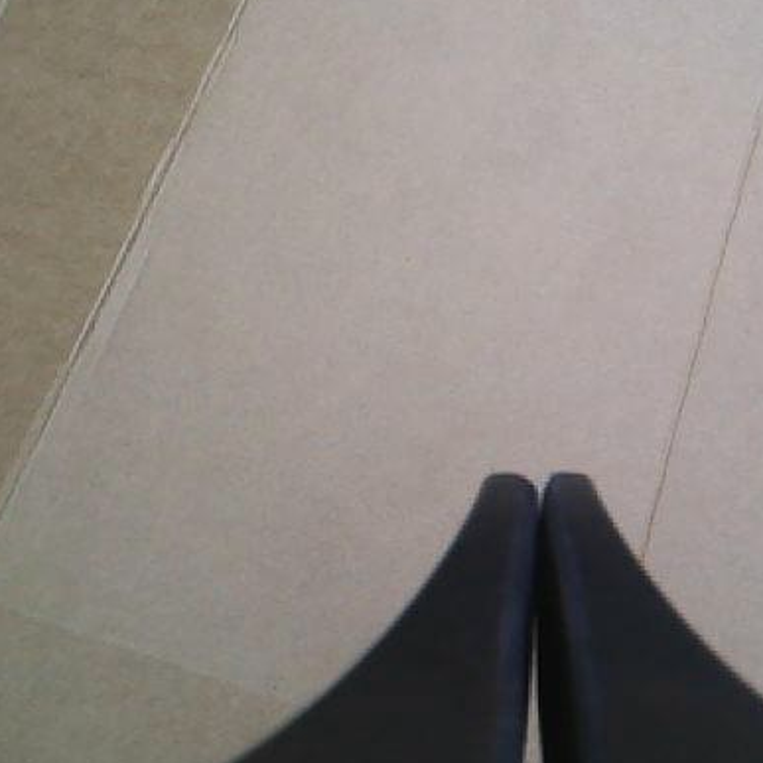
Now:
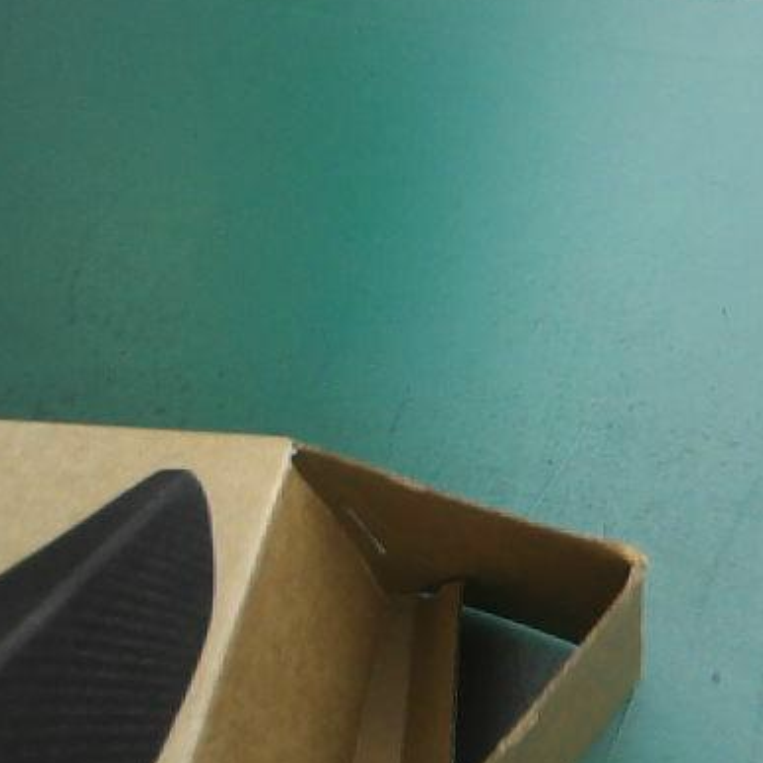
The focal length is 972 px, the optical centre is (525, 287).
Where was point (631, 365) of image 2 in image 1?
out of view
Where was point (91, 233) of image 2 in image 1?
out of view
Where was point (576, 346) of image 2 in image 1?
out of view
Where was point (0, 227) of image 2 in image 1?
out of view
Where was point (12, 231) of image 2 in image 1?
out of view
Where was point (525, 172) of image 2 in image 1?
out of view
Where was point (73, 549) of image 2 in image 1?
on the gripper
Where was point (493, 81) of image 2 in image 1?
out of view
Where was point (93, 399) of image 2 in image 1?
out of view
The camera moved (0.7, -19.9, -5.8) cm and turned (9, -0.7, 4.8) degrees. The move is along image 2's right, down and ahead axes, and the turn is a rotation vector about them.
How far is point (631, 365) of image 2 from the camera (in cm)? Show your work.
Match in image 1: out of view, so can't triangulate
Estimated depth ≈ 48.2 cm
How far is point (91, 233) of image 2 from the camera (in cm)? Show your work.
Match in image 1: out of view, so can't triangulate
Estimated depth ≈ 54.3 cm
